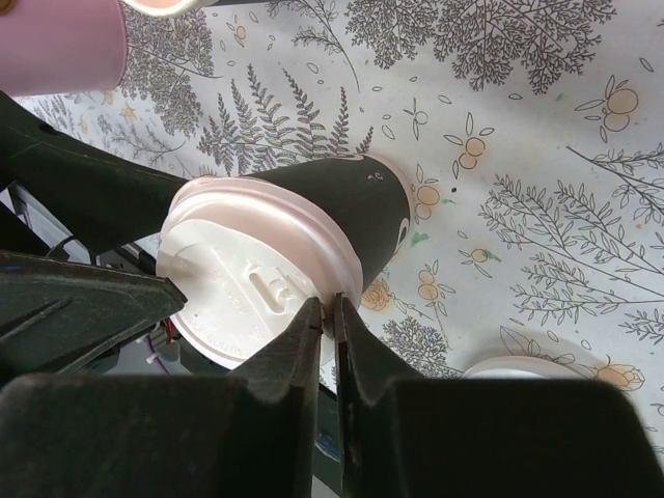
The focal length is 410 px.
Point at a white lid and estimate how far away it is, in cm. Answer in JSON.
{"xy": [505, 367], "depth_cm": 21.5}
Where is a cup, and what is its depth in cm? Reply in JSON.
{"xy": [259, 243], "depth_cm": 13.3}
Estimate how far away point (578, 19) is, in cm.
16.0
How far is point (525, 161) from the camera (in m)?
0.190
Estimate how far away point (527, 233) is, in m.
0.203
